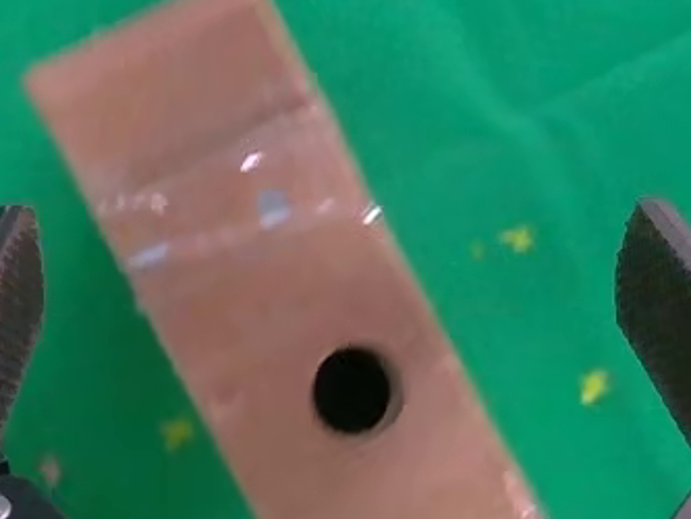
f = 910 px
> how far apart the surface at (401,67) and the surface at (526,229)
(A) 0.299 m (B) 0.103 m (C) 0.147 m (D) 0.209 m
B
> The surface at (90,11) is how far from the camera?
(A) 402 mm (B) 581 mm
A
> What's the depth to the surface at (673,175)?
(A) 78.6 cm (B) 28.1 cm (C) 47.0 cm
C
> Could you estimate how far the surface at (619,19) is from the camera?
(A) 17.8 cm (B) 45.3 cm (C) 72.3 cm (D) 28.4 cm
B
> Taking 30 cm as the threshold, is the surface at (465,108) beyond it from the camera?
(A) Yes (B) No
A
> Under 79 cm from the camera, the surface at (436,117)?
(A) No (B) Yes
B
